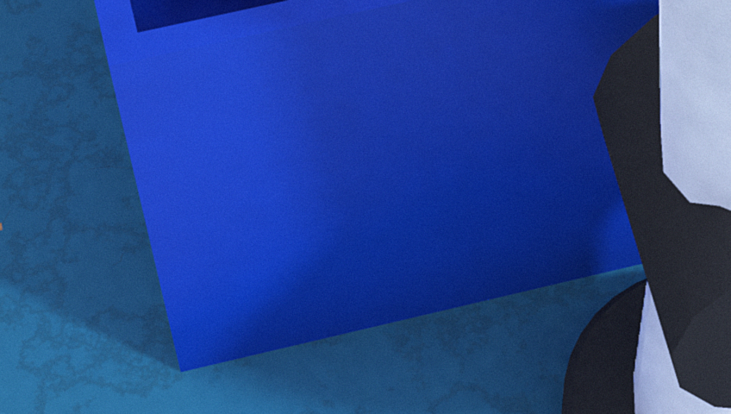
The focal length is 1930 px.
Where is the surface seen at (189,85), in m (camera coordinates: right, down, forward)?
(-0.066, -0.046, 0.727)

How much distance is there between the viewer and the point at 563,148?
32.27 inches

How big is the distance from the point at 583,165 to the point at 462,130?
6.9cm

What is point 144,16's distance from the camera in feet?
3.310

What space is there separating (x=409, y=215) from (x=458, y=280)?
0.211 ft

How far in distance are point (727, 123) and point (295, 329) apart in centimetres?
31.6

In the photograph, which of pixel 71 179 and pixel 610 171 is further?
pixel 71 179

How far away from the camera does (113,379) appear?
886 millimetres

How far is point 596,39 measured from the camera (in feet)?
2.511

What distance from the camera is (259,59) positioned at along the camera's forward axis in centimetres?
72.5

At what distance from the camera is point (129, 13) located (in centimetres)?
72.2

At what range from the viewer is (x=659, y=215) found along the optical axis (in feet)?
2.225

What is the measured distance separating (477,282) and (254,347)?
0.107 meters

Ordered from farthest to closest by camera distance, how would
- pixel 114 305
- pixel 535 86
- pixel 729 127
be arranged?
1. pixel 114 305
2. pixel 535 86
3. pixel 729 127

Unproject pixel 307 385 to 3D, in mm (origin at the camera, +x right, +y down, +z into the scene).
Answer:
(-27, 81, 880)

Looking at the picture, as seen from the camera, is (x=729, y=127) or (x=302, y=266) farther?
(x=302, y=266)

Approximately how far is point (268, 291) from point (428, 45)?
16.2 centimetres

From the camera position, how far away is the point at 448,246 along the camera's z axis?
2.814 ft

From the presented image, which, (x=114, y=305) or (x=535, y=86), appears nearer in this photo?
(x=535, y=86)

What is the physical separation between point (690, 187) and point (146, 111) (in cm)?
21.0

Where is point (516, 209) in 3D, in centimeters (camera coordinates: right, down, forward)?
(6.6, 0.1, 84.8)

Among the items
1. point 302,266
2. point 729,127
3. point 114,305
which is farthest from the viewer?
point 114,305

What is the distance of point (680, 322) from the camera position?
0.662 metres
